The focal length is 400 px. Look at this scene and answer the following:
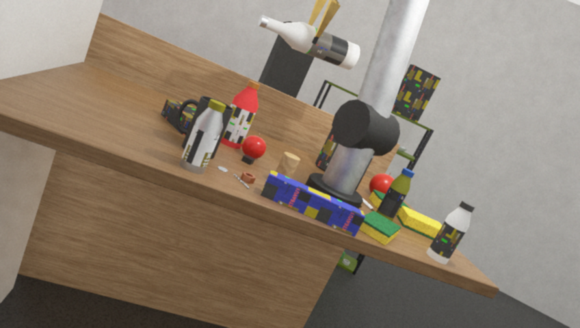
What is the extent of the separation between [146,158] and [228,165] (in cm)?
20.2

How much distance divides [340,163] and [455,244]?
0.302 metres

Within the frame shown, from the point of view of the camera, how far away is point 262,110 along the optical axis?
139.2 centimetres

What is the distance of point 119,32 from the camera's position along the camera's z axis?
1.243 m

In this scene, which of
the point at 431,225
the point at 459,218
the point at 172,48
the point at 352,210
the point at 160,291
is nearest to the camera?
the point at 352,210

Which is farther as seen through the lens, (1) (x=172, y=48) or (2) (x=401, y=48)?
(1) (x=172, y=48)

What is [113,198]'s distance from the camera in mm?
1407

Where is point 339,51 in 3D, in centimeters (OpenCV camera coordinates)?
(14.1, -32.0, 112.8)

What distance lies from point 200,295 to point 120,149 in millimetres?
1067

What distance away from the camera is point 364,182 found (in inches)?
52.39

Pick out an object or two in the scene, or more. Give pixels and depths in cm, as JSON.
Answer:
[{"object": "sponge", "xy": [418, 223], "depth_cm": 100.4}, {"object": "bottle", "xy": [323, 47], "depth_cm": 110.8}, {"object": "box", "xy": [312, 203], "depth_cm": 76.6}]

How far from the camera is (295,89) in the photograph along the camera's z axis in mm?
2756

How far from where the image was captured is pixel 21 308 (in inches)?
51.59

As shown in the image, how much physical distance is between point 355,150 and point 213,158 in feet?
1.030

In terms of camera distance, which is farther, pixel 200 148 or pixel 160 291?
pixel 160 291

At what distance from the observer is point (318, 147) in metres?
1.469

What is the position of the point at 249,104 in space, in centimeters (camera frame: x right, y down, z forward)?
(-9.8, -14.7, 97.4)

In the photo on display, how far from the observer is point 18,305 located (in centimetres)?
131.7
